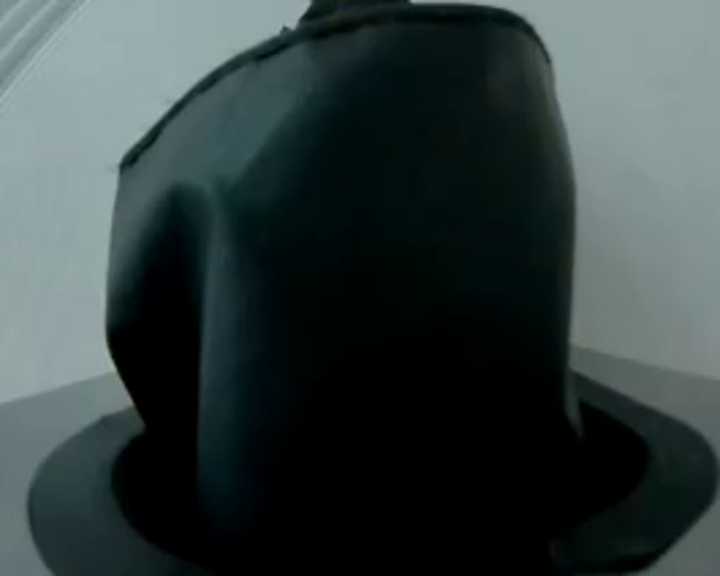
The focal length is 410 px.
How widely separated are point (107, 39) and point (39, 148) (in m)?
0.109

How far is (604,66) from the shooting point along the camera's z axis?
13.5 cm

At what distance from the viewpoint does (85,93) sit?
0.214 meters

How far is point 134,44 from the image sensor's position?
22.5cm

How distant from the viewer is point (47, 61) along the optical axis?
0.849 ft

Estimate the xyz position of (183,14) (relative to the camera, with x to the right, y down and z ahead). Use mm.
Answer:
(-126, -178, 226)

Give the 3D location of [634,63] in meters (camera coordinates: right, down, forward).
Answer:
(0.116, -0.087, 0.132)

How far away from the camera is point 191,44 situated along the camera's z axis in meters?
0.205

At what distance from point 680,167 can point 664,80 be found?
0.047 m

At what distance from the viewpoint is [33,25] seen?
0.292m

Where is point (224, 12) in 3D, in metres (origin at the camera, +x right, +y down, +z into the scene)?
(-0.091, -0.169, 0.213)

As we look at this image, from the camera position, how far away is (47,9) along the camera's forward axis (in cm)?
29.9

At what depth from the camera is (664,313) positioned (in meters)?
0.101

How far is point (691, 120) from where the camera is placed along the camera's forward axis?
11.7 centimetres
